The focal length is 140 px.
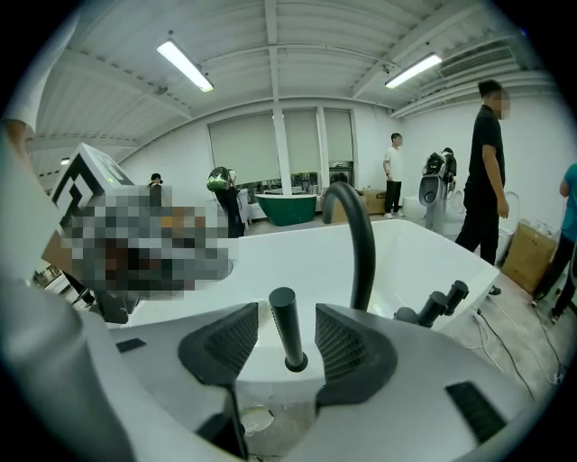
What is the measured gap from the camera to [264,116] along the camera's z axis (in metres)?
2.323

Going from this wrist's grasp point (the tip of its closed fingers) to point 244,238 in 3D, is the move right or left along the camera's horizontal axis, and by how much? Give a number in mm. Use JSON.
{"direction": "left", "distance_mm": 243}

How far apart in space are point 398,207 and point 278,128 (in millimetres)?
3144

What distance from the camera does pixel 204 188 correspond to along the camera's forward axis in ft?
8.984

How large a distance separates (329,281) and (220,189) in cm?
170.3

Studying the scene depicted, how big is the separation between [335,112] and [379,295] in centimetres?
354.6

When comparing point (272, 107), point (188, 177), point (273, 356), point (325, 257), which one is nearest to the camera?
point (273, 356)

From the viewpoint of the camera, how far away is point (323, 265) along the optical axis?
823mm

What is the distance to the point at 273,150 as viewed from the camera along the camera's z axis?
2.646 m

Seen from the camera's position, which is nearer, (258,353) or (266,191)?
(258,353)

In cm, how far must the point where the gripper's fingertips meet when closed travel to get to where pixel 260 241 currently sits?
66.3

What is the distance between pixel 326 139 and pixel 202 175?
9.392 ft

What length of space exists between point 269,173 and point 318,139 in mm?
1346

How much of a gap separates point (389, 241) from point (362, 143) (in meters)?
2.896

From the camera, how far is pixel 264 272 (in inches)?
31.81

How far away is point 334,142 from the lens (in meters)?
2.644

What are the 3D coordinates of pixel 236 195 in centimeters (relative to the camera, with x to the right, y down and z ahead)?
(-82.1, -61.8, 200.1)

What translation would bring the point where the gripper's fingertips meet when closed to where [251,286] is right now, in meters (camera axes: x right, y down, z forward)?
(-0.237, 0.275, 0.717)

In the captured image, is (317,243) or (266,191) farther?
(266,191)

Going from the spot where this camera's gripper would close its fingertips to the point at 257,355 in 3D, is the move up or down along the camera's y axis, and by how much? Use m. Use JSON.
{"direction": "down", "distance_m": 0.561}

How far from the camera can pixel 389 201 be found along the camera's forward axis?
2374mm

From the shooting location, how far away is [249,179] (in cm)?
285.0

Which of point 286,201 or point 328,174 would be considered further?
point 328,174

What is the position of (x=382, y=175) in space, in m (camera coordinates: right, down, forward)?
(2.258, -1.444, 2.783)

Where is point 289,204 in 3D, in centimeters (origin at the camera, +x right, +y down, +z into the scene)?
(0.7, -54.9, 240.8)

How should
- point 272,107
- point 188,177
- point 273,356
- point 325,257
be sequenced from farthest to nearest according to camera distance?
1. point 188,177
2. point 272,107
3. point 325,257
4. point 273,356

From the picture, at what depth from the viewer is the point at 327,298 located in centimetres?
87.6
